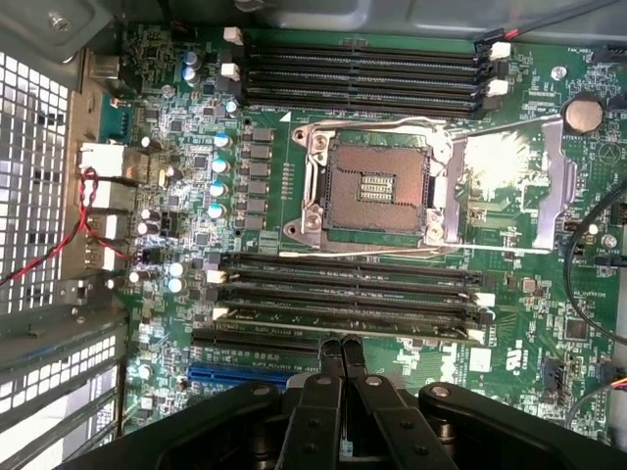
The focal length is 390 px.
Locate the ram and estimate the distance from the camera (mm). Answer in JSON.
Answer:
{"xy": [343, 318], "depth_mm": 224}

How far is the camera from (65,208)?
0.647 feet

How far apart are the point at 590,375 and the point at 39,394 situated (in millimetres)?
281

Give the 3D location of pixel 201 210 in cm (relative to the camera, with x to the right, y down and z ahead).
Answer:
(-6.7, -1.8, 23.0)

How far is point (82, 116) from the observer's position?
206 mm

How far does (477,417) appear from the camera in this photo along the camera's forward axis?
0.090 meters

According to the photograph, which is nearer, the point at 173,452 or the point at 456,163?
the point at 173,452

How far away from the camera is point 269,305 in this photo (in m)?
0.224

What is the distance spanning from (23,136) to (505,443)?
21.2cm

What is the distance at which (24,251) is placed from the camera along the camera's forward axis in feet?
0.573

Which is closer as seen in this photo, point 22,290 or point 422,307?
point 22,290

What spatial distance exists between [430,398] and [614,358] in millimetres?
186

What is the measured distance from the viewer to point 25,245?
0.176 m

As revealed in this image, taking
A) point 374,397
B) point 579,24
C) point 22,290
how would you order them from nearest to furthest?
point 374,397 < point 22,290 < point 579,24

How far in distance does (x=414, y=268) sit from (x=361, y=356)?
3.84 inches

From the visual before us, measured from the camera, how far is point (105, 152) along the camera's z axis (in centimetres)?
20.3

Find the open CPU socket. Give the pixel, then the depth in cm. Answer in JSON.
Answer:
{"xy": [378, 186], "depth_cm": 22.3}

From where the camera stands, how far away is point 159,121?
232 mm

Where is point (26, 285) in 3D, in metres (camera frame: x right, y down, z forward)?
(-0.134, 0.022, 0.178)
